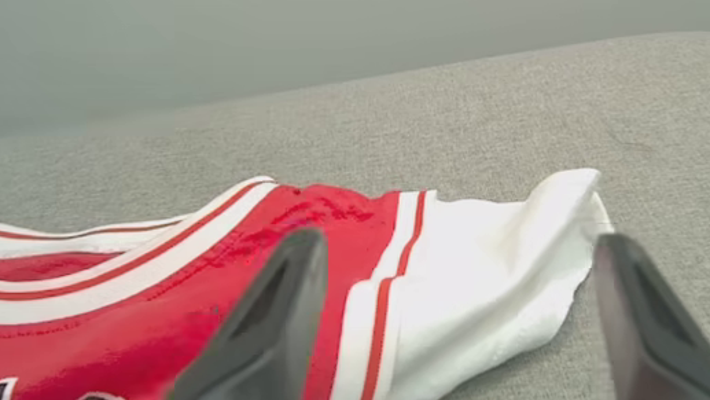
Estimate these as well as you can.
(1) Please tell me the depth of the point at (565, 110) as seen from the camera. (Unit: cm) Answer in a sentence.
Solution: The point at (565, 110) has a depth from the camera of 36.1 centimetres.
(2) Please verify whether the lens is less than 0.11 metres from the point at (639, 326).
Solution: yes
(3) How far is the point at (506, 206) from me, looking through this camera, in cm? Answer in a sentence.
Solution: The point at (506, 206) lies at roughly 27.5 centimetres from the camera.
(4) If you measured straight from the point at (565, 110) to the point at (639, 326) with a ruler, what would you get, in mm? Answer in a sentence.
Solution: Going straight from the point at (565, 110) to the point at (639, 326) covers 295 millimetres.
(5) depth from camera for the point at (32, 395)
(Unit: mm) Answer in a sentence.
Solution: The point at (32, 395) has a depth from the camera of 216 millimetres.
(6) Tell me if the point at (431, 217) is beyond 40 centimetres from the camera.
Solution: no
